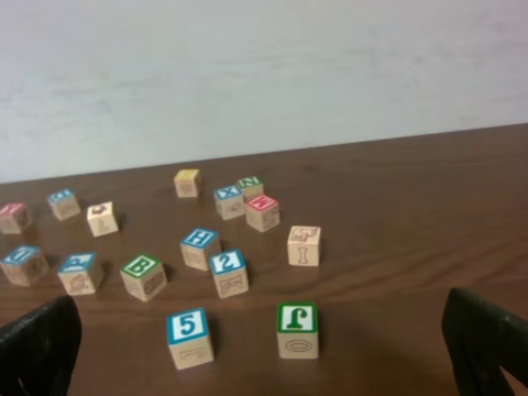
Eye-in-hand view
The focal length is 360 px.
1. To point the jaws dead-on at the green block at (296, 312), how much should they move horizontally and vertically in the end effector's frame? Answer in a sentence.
Move the gripper 1.2 inches right and 4.9 inches down.
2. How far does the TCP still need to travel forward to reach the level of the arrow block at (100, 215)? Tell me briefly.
Roughly 12.5 inches.
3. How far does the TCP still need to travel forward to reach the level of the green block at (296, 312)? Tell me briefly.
Roughly 5.6 inches.
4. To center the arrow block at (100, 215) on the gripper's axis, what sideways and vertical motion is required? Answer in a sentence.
You'd move 7.6 inches left and 5.2 inches down.
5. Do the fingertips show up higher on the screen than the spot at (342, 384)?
Yes.
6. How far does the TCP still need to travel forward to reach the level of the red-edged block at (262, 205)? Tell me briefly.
Roughly 12.1 inches.
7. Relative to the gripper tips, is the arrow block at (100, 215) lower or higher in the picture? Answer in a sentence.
In the picture, the arrow block at (100, 215) appears higher than the gripper tips.
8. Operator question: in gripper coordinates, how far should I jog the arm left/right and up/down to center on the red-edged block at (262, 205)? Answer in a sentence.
Move 0.2 inches right and 4.4 inches down.
